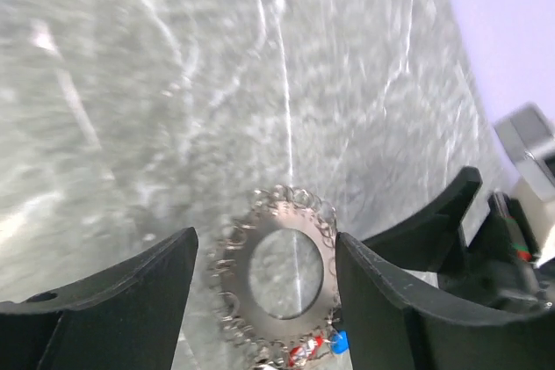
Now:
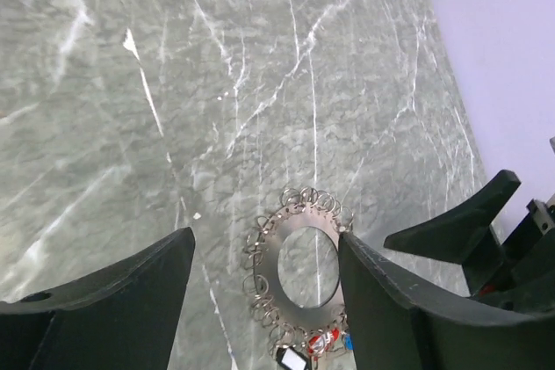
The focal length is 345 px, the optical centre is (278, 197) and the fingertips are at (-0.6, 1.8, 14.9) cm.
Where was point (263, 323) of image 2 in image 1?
[236, 342]
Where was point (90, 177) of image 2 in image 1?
[11, 213]
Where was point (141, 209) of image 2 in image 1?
[81, 240]
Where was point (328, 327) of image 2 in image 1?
[311, 334]
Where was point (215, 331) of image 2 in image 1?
[182, 360]
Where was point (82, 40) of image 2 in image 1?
out of view
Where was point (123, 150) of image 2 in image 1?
[50, 174]
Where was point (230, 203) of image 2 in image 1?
[188, 216]
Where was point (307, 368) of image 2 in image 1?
out of view
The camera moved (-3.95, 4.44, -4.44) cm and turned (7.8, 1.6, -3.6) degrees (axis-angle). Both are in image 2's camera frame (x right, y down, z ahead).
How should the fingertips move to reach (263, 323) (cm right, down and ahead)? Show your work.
Match in image 1: (236, 342)
Lens distortion: small
With the camera's turn undone = (236, 342) rotated by (-7.8, -1.6, 3.6) degrees = (212, 398)
Shift in y = 398 - 323 = 75 px
Pixels from centre = 398 - 197 = 201 px
Depth = (focal length · move down - pixels from centre · move ahead) / shift = (345 · 4.44 - 201 · (-4.44)) / 75 = (1531.8 - (-892.44)) / 75 = 2424.24 / 75 = 32.3 cm
Right of the camera = (x - centre x) · depth / focal length = (263 - 278) · 32.3 / 345 = -1.4 cm
Down from the camera = (y - centre y) · depth / focal length = (323 - 197) · 32.3 / 345 = 11.8 cm
From the fingertips = (right, down, depth) - fingertips = (-1.4, 11.8, 32.3) - (-0.6, 1.8, 14.9) = (-0.8, 10.0, 17.4) cm
Between the fingers? no
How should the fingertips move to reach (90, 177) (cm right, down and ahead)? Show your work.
Match in image 1: (11, 213)
Lens distortion: small
With the camera's turn undone = (11, 213) rotated by (-7.8, -1.6, 3.6) degrees = (-10, 244)
Shift in x = -10 - 90 = -100 px
Pixels from centre = -10 - 278 = -288 px
Depth = (focal length · move right - pixels from centre · move ahead) / shift = (345 · (-3.95) - (-288) · (-4.44)) / (-100) = (-1362.75 - 1278.72) / (-100) = -2641.47 / (-100) = 26.4 cm
Right of the camera = (x - centre x) · depth / focal length = (90 - 278) · 26.4 / 345 = -14.4 cm
Down from the camera = (y - centre y) · depth / focal length = (177 - 197) · 26.4 / 345 = -1.5 cm
From the fingertips = (right, down, depth) - fingertips = (-14.4, -1.5, 26.4) - (-0.6, 1.8, 14.9) = (-13.8, -3.3, 11.5) cm
Between the fingers? no
